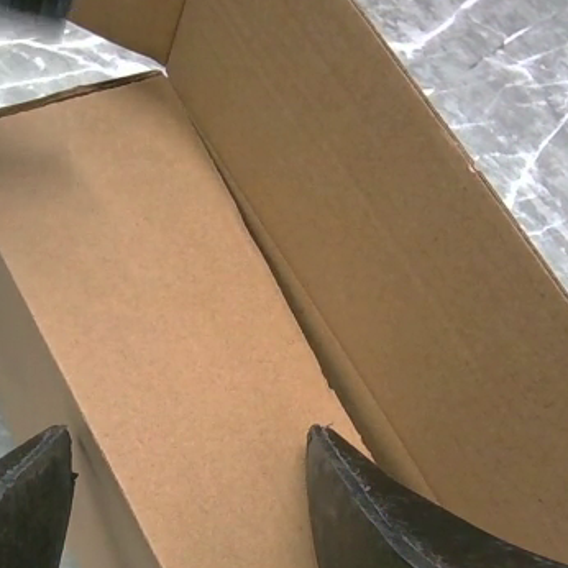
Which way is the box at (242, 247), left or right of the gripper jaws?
right

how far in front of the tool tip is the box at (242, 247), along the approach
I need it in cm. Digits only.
4.4

